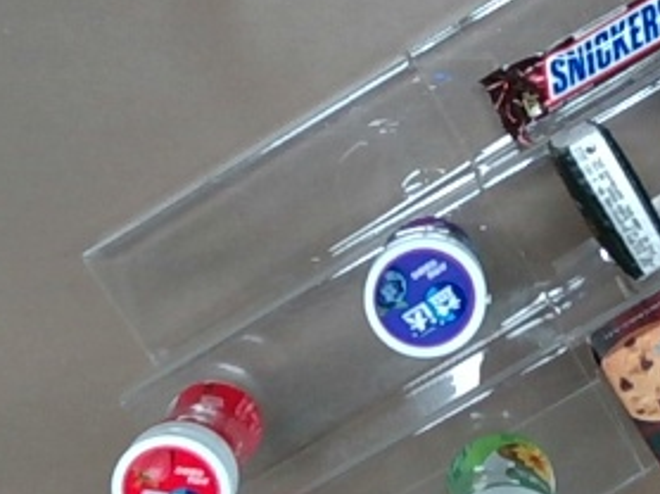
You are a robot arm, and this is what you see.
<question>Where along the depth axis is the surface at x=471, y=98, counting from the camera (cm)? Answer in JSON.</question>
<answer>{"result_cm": 56.2}</answer>
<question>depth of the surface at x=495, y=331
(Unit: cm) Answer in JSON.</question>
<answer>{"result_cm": 54.1}</answer>
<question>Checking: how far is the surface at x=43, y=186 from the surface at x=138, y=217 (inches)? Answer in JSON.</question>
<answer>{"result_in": 2.3}</answer>
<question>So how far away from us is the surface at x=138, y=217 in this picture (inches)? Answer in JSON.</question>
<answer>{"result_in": 23.6}</answer>
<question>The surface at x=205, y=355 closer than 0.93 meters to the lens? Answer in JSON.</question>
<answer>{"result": true}</answer>
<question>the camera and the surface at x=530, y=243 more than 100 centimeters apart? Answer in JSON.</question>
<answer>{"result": false}</answer>
